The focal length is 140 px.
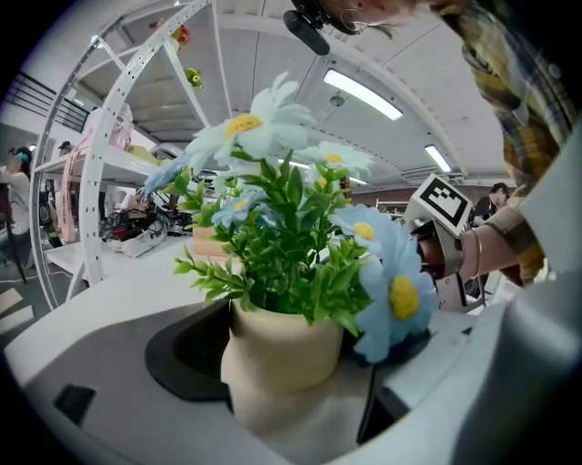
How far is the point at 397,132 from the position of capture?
6.597ft

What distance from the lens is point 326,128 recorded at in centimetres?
255.4

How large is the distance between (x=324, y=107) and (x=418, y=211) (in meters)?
2.90

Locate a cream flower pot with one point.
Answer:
(282, 351)

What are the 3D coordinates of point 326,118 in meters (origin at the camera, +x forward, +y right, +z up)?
(2.222, 0.651, 2.276)

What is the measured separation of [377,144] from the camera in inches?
106.00

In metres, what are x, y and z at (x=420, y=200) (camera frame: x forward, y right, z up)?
(0.121, 0.143, 0.037)

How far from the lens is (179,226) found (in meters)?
0.85

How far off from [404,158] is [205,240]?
4.57 meters

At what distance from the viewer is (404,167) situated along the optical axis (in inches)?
131.00

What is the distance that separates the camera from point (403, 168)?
3381 millimetres

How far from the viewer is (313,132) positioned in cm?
270.8

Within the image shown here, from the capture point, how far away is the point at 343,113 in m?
2.00
